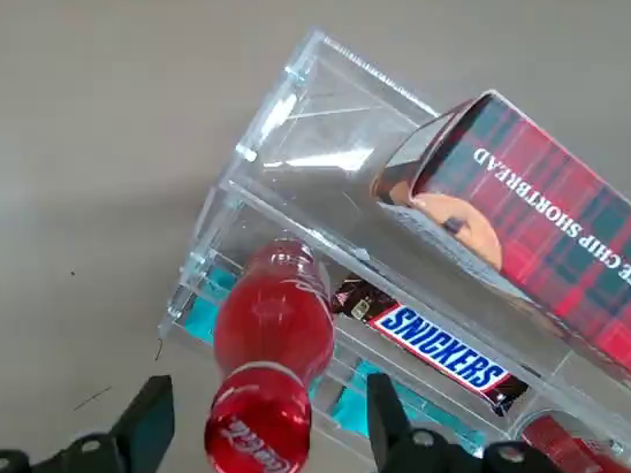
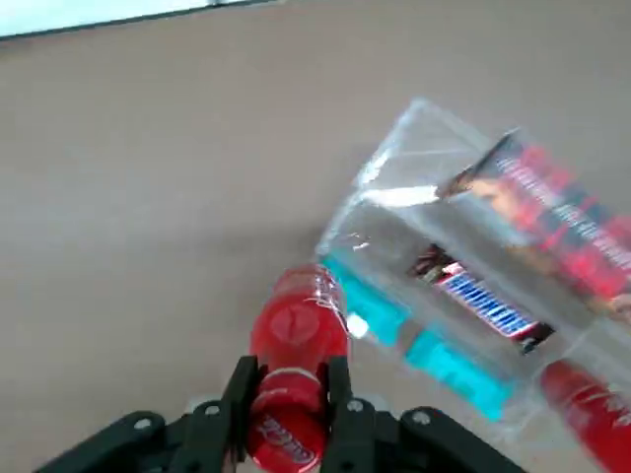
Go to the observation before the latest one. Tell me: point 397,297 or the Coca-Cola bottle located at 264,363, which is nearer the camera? the Coca-Cola bottle located at 264,363
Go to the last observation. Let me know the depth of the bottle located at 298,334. 0.162 m
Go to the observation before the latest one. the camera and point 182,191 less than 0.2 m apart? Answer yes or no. no
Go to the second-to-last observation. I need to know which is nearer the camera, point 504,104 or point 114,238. point 504,104
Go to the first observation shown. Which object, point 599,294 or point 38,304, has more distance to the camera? point 38,304
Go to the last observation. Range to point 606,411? 0.282 m
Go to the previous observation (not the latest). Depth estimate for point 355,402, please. 0.363 m
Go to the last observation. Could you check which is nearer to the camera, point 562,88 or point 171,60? point 562,88
